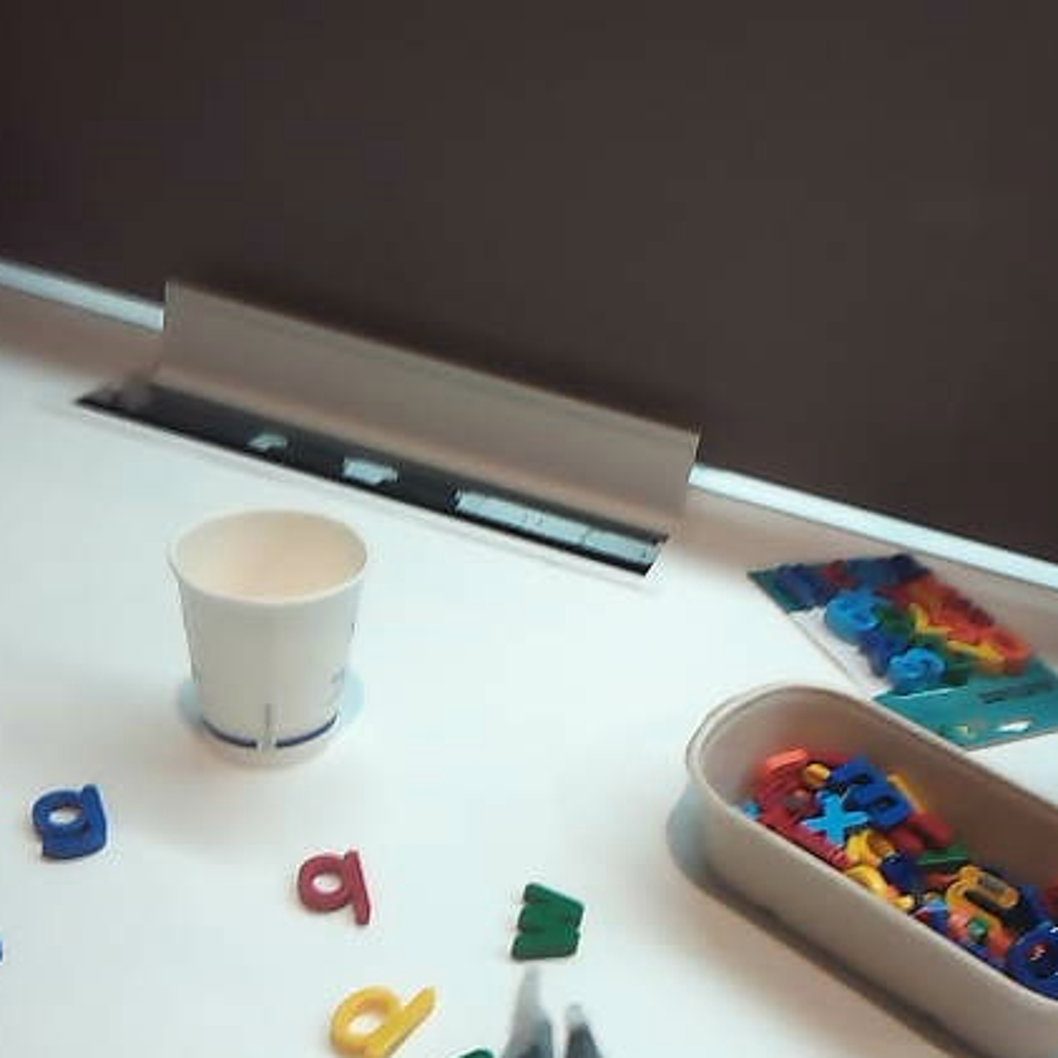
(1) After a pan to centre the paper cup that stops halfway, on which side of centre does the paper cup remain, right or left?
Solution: Left.
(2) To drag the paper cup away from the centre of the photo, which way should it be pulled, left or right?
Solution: Left.
